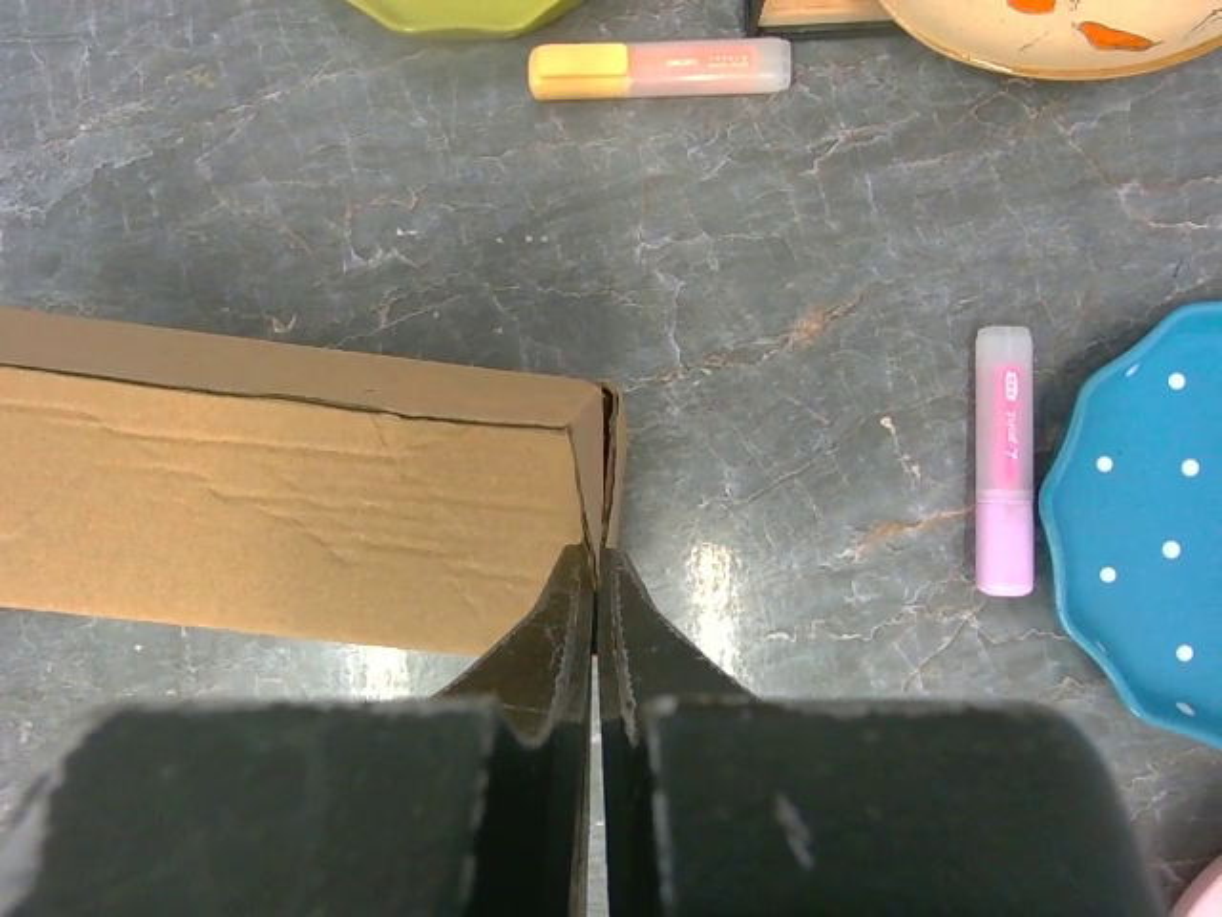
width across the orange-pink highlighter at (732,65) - 2 cm
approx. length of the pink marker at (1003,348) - 12 cm
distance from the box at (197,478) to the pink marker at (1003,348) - 31 cm
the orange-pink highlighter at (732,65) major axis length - 12 cm
